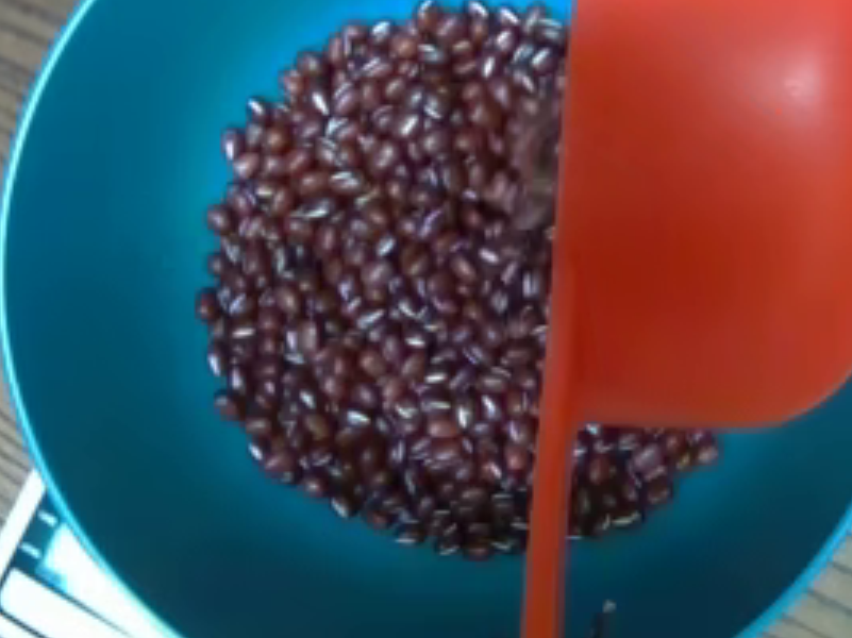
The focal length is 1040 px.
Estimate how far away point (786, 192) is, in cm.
7.5
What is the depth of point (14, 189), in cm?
18.4
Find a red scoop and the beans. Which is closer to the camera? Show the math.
Red scoop: pixel (754, 126), depth ~ 7.4 cm
Beans: pixel (371, 285), depth ~ 23.0 cm
Comparison: 7.4 < 23.0
Answer: red scoop
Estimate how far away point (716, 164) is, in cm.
7.4
